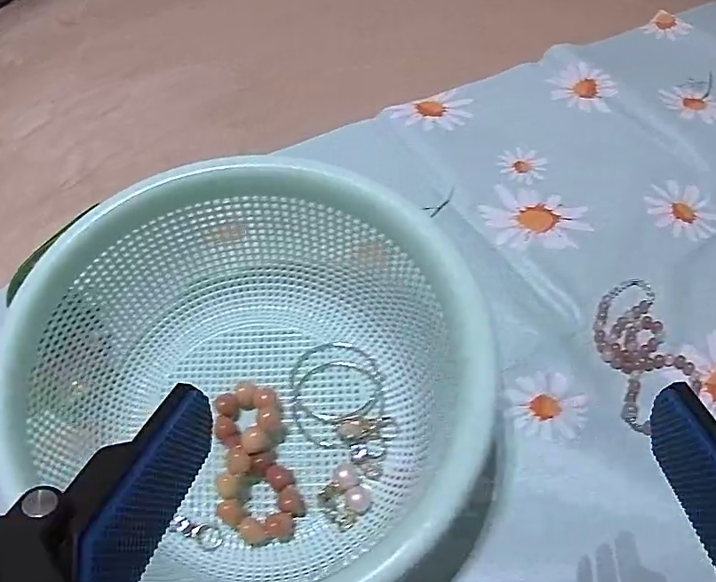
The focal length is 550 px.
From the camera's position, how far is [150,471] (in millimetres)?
91

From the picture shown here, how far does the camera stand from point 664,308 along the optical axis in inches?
10.70

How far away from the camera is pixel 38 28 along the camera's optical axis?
730mm

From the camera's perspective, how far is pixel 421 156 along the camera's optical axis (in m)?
0.369

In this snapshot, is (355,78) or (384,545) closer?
(384,545)

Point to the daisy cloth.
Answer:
[608,155]

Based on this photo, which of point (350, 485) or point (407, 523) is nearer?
point (407, 523)

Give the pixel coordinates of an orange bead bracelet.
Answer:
(255,474)

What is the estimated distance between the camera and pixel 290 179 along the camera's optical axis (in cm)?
25.4

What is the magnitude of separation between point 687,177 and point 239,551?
1.189 ft

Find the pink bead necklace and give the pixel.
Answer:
(635,337)

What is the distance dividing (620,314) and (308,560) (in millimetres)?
203

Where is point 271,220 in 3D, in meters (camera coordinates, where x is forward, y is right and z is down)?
(0.273, -0.044, -0.035)

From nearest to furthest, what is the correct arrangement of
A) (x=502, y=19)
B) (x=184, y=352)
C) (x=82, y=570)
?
(x=82, y=570), (x=184, y=352), (x=502, y=19)

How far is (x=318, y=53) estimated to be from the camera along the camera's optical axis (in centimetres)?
48.6

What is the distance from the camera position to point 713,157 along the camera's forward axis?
33.3 cm

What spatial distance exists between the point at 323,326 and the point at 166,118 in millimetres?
271

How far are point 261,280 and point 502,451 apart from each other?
0.506 ft

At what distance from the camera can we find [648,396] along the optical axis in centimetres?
24.1

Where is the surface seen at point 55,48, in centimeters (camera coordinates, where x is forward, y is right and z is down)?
(63.6, -44.3, -32.5)

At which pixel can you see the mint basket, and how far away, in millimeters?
(75,279), 237 millimeters
